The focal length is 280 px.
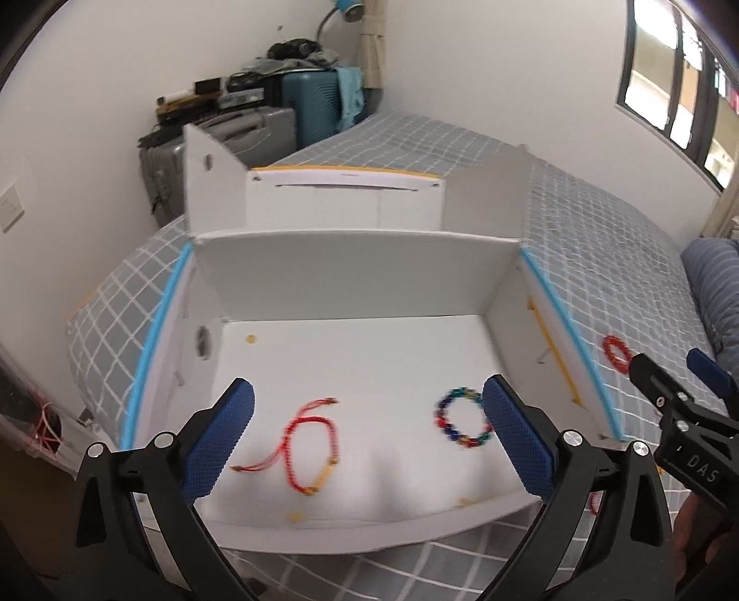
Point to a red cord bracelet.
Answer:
[309, 444]

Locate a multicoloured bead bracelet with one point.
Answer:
[462,422]

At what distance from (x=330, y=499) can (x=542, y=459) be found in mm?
201

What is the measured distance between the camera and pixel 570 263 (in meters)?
0.501

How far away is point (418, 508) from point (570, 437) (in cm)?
19.5

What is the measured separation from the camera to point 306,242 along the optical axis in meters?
0.244

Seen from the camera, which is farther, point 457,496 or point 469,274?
point 469,274

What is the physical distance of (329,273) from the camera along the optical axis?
0.273m

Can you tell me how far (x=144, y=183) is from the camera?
1.948ft

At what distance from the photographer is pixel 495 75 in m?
0.747

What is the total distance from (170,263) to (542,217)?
0.840 metres

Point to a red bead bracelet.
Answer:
[616,352]

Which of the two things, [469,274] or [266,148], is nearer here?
[469,274]

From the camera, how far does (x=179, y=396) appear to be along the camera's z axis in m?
0.179

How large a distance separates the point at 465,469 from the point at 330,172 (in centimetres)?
45.5

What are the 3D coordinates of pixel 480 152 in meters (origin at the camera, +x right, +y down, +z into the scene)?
(0.395, -0.529, 0.837)

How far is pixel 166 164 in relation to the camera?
18.91 inches

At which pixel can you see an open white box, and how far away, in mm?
[351, 277], 280 mm

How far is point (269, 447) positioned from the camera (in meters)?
0.222

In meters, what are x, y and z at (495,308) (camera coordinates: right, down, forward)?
(0.158, 0.006, 0.327)

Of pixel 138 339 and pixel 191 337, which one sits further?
pixel 138 339
